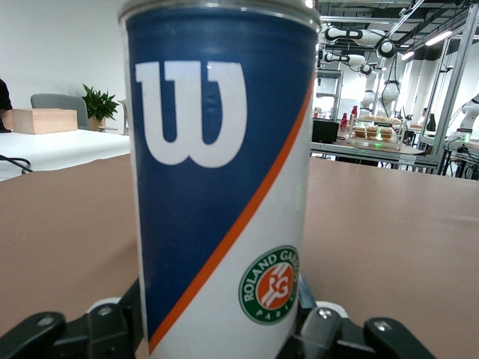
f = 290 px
Query: How long is a straight line from the fingertips to the can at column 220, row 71, in centimeters? A rough figure will do.
Result: 13 centimeters.
